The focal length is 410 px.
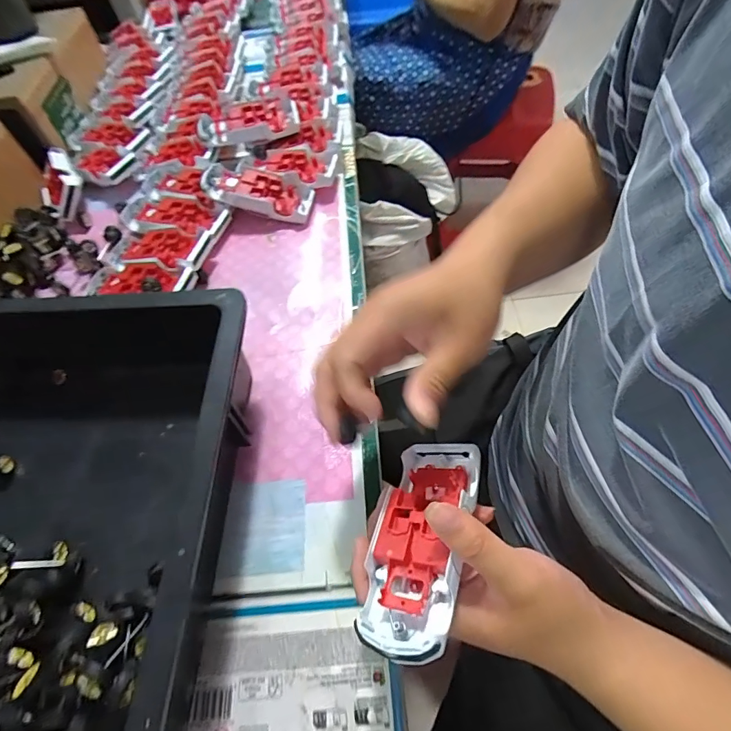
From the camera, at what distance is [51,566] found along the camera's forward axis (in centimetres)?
30.3

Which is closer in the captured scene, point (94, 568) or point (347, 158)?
point (94, 568)

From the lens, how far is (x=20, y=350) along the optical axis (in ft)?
1.24

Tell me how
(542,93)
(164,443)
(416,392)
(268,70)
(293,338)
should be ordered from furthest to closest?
(542,93) → (268,70) → (293,338) → (164,443) → (416,392)

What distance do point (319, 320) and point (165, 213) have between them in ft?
0.79

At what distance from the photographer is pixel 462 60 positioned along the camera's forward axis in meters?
0.89

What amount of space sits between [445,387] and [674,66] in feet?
0.68

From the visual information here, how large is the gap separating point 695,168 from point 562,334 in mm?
160

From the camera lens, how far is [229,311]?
32.7 cm

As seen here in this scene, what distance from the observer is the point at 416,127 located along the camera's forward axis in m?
1.00

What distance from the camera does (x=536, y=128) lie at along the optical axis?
124.9 cm

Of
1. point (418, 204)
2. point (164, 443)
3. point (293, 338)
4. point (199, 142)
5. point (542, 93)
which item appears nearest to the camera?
point (164, 443)

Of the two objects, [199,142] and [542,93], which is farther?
[542,93]

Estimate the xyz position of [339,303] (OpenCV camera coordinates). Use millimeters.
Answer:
(-27, -65, 435)

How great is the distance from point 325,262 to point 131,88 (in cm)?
48.4

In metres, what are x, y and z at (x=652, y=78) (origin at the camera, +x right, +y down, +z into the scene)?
(0.172, -0.172, 0.248)

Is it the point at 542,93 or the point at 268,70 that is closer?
the point at 268,70

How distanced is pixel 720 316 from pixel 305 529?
294 millimetres

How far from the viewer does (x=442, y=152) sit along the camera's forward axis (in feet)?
3.42

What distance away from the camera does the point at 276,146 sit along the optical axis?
0.55 m

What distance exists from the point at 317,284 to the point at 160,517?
0.883 ft

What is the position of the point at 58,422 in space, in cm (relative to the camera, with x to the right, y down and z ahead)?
(-28.4, 5.3, 38.2)

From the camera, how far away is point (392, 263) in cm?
100.5
